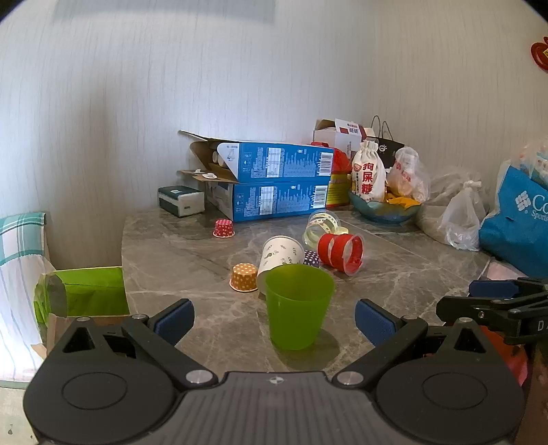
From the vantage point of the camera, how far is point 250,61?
740 millimetres

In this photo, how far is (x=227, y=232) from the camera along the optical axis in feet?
1.889

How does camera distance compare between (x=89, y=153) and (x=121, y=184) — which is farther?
(x=121, y=184)

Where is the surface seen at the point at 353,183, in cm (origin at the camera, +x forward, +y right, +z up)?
(76.3, 24.9, 18.0)

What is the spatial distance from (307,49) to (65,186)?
1023mm

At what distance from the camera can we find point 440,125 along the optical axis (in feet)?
2.816

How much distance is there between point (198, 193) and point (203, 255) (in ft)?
0.908

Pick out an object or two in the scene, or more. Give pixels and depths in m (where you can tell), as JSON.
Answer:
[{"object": "snack bowl", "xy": [384, 209], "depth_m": 0.690}, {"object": "yellow-banded clear cup", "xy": [322, 224]}, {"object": "white floral paper cup", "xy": [279, 255], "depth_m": 0.379}, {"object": "marble table", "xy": [192, 260], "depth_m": 0.464}, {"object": "small green-white box", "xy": [181, 205], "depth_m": 0.669}, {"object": "green bag", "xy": [86, 291], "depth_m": 0.372}]

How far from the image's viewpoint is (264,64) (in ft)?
2.536

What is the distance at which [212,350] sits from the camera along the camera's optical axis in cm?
27.2

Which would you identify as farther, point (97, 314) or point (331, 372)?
point (97, 314)

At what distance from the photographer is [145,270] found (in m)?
0.417

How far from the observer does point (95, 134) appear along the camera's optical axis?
0.574 m

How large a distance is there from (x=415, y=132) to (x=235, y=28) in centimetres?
88.4

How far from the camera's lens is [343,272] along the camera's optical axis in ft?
1.504

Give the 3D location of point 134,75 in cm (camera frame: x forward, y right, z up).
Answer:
(56.6, -42.1, 50.1)

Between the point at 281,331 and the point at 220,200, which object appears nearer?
the point at 281,331

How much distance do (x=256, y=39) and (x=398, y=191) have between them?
736 mm
